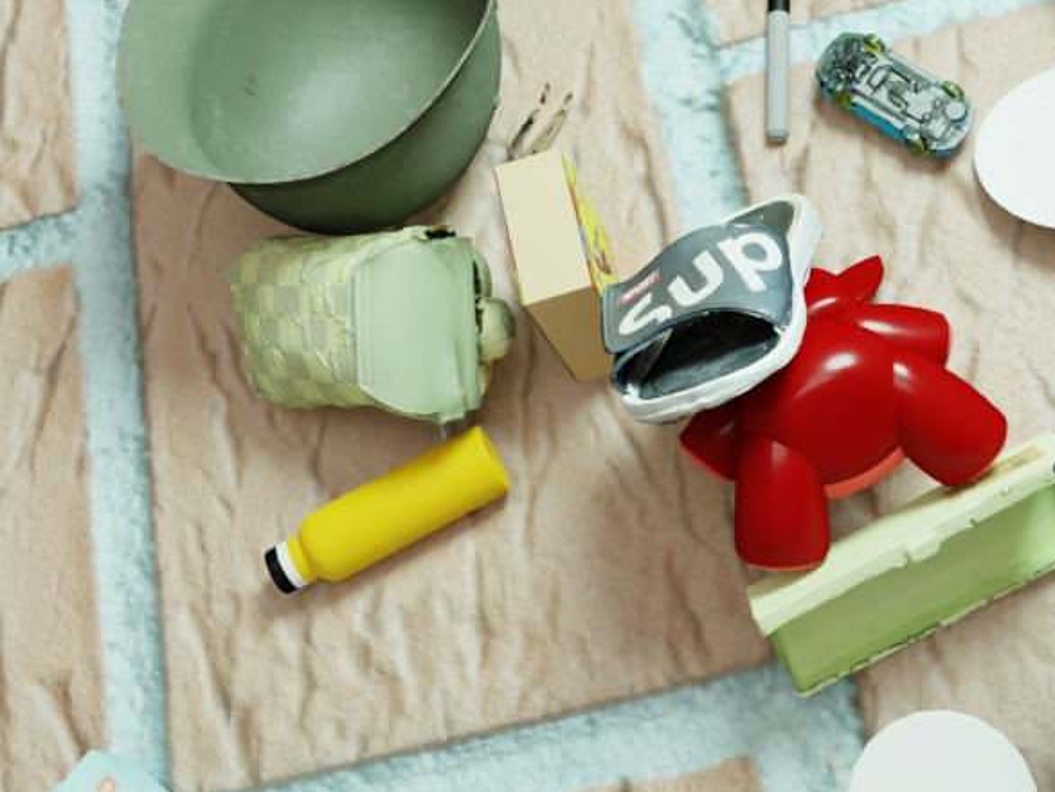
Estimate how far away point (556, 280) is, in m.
0.94
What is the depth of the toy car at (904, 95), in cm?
102.7
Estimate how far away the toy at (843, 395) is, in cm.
91.2
